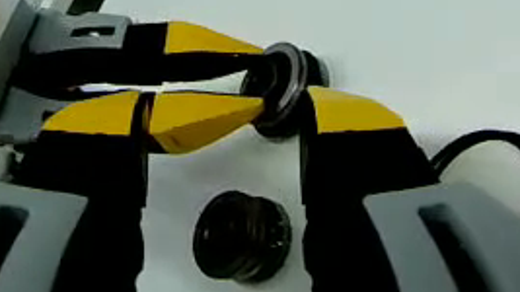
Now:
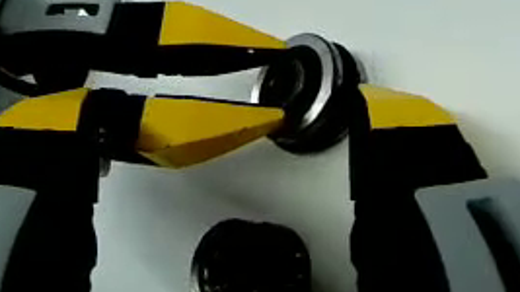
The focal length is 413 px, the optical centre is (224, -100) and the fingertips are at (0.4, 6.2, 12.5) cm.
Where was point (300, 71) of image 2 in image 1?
[275, 71]
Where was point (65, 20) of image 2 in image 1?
[88, 40]
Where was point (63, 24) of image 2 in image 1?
[87, 43]
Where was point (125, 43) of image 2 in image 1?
[137, 55]
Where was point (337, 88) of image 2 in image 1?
[301, 84]
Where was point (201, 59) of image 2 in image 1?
[197, 66]
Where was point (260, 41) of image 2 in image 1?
[243, 49]
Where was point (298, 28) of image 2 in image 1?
[275, 39]
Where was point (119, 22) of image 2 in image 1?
[131, 39]
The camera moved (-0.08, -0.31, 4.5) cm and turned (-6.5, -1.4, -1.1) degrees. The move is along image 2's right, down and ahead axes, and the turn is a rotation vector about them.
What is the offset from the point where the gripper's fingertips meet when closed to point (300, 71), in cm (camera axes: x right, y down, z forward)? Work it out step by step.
In image 1: (275, 71)
Lens distortion: noticeable, but triangulation still works here
Corrected for the turn = (275, 71) rotated by (6.5, 1.4, 1.1) degrees = (280, 20)
Shift in y = 20 - 71 = -51 px
Pixels from centre = 20 - (-100) = 120 px
Depth = (focal length * move down - pixels from centre * move ahead) / shift = (413 * (-0.31) - 120 * 4.5) / (-51) = (-128.03 - 540) / (-51) = -668.03 / (-51) = 13.1 cm
Right of the camera ≈ 2.6 cm
Down from the camera ≈ 5.9 cm
From the fingertips = (right, down, depth) - fingertips = (2.6, 5.9, 13.1) - (0.4, 6.2, 12.5) = (2.2, -0.3, 0.6) cm
Between the fingers? maybe
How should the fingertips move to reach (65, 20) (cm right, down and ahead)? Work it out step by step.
In image 1: (88, 40)
Lens distortion: too large to triangulate
Estimated depth ≈ 15.6 cm
Right of the camera ≈ -6.5 cm
Down from the camera ≈ 5.0 cm
From the fingertips = (right, down, depth) - fingertips = (-6.5, 5.0, 15.6) - (0.4, 6.2, 12.5) = (-6.9, -1.2, 3.1) cm
Between the fingers? no
